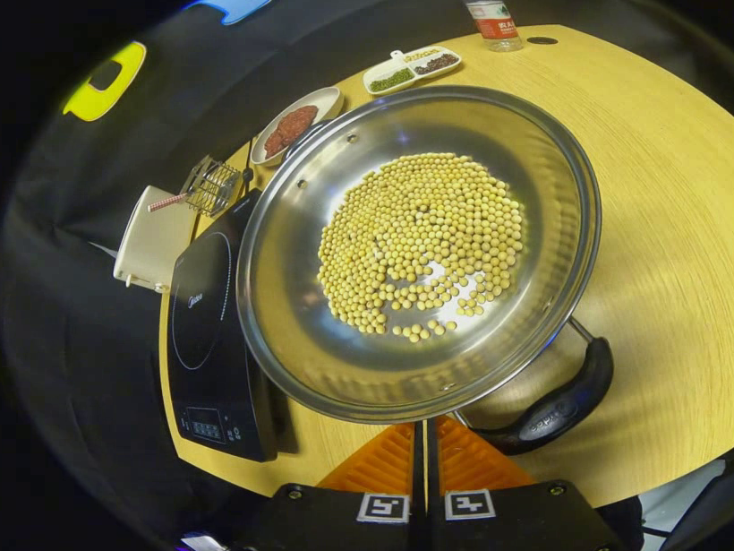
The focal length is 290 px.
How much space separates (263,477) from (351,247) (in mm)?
323

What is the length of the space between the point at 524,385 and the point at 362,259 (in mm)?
161

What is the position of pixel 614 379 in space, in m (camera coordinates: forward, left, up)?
(0.118, -0.153, -0.073)

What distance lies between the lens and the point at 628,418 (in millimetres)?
101

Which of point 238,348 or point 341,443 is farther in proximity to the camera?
point 238,348

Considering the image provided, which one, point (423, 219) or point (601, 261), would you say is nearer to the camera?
point (601, 261)

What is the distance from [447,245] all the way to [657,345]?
0.172 metres

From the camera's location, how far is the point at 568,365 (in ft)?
0.460

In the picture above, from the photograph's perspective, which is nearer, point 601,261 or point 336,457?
point 601,261

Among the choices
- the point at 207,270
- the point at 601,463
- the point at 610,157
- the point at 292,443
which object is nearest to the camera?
the point at 601,463

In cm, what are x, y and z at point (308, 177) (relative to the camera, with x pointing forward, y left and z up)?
(25.9, 5.9, 10.6)

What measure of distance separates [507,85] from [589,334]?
1.125 feet

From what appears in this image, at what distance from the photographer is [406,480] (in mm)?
75

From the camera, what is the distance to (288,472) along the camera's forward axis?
0.235 meters

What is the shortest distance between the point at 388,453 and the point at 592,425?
5.47 inches

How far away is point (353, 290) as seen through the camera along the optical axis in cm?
22.5

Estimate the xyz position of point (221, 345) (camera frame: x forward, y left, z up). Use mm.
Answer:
(273, 160, -80)

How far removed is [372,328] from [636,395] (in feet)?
0.649

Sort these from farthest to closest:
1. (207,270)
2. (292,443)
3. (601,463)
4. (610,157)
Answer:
(207,270) → (292,443) → (610,157) → (601,463)

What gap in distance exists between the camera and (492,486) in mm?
64

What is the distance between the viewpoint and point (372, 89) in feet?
1.231

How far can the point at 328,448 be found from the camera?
21.8 centimetres

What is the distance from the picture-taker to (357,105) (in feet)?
1.321
